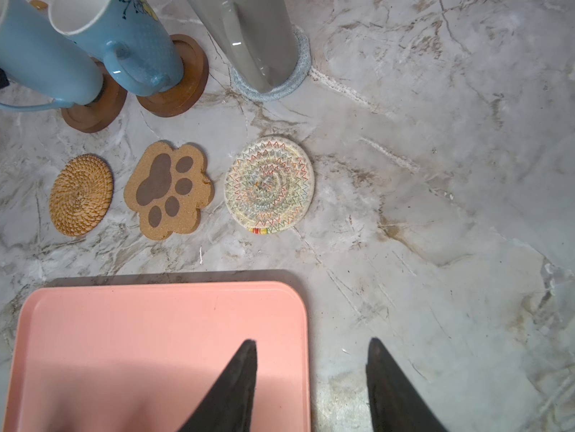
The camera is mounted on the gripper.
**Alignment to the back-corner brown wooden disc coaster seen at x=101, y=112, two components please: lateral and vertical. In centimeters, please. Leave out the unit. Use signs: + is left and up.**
+29.9, +5.5

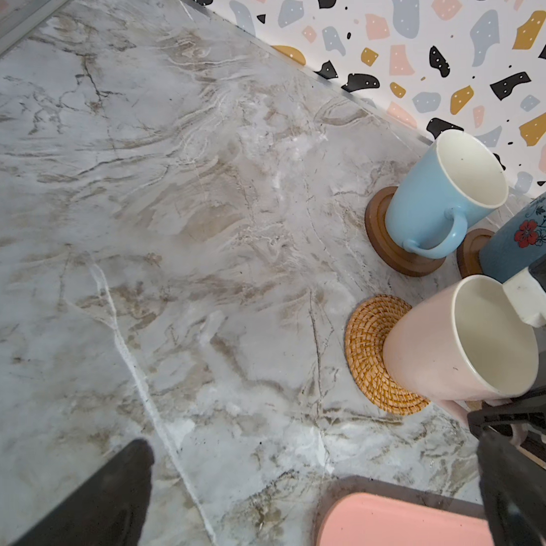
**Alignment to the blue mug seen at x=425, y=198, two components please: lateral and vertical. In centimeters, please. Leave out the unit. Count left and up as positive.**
-10.3, +0.2

